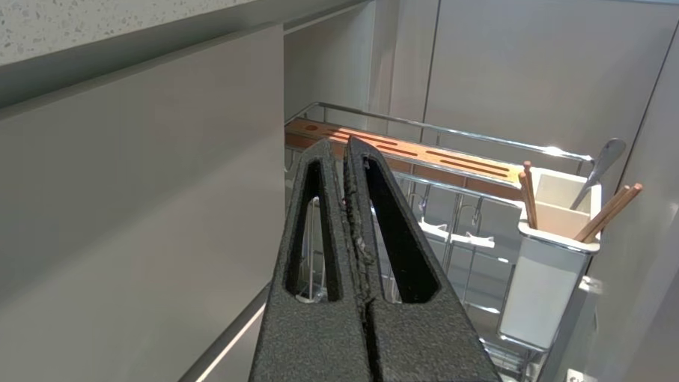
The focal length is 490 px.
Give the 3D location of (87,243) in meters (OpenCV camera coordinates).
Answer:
(-0.191, 0.040, 0.356)

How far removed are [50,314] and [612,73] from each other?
752 millimetres

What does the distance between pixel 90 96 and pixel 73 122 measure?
2.1 centimetres

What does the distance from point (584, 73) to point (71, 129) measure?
69.2 cm

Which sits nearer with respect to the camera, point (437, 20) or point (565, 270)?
point (565, 270)

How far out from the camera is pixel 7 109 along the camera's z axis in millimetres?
282

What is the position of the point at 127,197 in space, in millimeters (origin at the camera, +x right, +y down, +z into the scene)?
(-171, 5, 380)

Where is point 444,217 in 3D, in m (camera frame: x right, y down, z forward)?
(0.143, 0.037, 0.701)

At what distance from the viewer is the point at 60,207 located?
1.070 ft

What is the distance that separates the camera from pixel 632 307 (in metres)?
0.474

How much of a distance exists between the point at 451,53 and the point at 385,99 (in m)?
0.133

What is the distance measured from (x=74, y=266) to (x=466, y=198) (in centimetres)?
48.8

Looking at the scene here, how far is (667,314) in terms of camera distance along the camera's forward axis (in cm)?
84.9

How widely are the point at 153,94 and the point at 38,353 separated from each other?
8.27 inches

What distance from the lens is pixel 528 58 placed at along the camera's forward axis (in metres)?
0.755

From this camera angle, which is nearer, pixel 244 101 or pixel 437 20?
pixel 244 101

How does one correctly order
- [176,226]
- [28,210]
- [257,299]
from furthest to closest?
[257,299] > [176,226] > [28,210]

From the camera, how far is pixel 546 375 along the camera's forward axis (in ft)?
2.196

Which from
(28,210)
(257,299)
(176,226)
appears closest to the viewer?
(28,210)

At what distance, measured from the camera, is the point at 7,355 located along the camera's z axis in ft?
1.044

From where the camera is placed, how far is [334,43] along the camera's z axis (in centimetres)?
79.7

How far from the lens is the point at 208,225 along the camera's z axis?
1.601 feet

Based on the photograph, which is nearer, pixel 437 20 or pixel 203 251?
pixel 203 251
